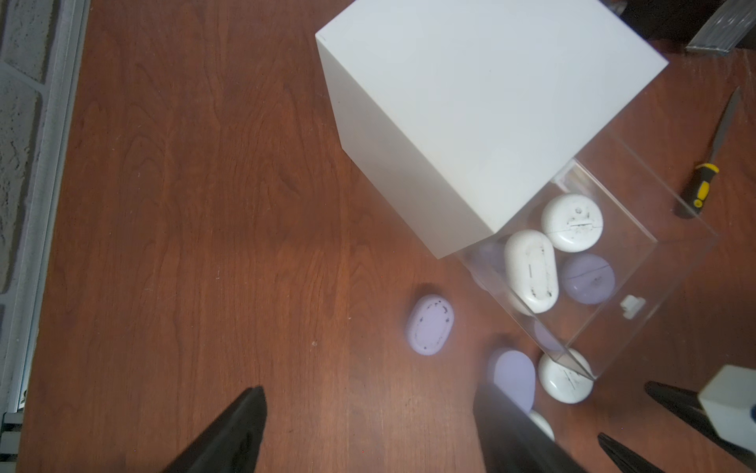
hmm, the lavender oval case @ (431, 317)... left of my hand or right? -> right
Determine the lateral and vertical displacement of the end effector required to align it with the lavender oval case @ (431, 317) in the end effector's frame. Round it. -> 6 centimetres right; 10 centimetres down
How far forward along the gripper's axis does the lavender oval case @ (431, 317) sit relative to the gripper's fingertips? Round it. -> 14 centimetres
